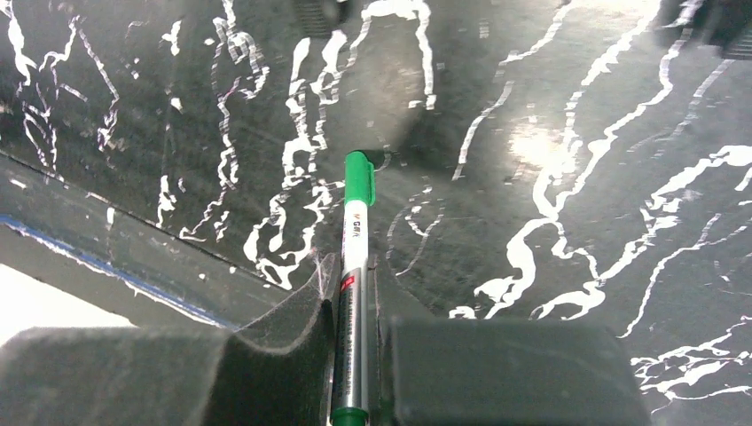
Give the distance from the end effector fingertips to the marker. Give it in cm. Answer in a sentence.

The Euclidean distance from the gripper fingertips to the marker is 4.8 cm.

